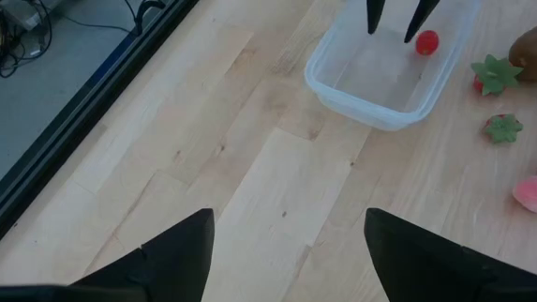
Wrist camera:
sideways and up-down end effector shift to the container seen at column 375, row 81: right 114 mm; up 35 mm
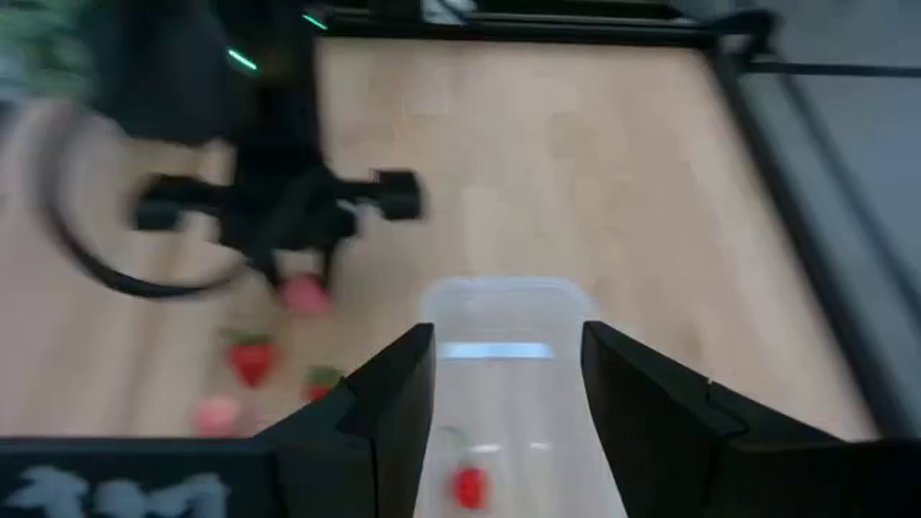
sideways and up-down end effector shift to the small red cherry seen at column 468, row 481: left 7 mm; down 178 mm
